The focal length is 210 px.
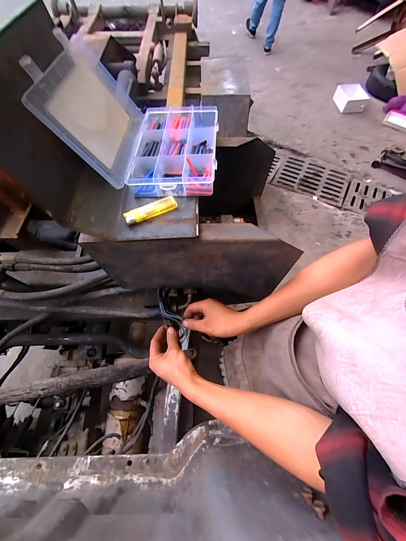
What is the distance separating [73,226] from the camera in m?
0.28

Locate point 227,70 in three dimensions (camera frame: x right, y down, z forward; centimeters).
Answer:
(15.1, -122.4, 127.5)

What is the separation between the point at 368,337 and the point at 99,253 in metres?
0.36

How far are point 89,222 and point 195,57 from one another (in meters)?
1.75

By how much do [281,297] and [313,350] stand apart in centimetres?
9.8

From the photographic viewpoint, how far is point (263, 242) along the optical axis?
31.1 centimetres

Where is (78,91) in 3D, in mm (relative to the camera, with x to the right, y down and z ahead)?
(-179, -256, 299)

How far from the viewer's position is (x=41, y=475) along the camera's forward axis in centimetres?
50.1

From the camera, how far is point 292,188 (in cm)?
200.4

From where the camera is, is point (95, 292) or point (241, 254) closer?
point (241, 254)

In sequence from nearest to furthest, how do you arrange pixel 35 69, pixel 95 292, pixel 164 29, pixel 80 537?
pixel 35 69 < pixel 80 537 < pixel 95 292 < pixel 164 29

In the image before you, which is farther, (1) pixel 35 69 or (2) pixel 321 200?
(2) pixel 321 200

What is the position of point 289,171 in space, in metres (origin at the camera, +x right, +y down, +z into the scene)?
(0.865, -0.990, 2.099)

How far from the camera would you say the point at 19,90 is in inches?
8.55

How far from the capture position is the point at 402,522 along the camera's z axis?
0.436 feet

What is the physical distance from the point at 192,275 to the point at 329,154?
8.166ft

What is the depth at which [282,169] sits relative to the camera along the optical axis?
82.82 inches

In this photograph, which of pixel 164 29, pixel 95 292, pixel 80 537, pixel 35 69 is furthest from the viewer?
pixel 164 29

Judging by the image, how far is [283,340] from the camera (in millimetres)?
355

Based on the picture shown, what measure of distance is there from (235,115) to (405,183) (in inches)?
71.09

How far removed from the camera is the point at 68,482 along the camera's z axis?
0.50 meters

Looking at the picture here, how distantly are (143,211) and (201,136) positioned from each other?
0.18 metres

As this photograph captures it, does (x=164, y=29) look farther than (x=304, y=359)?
Yes
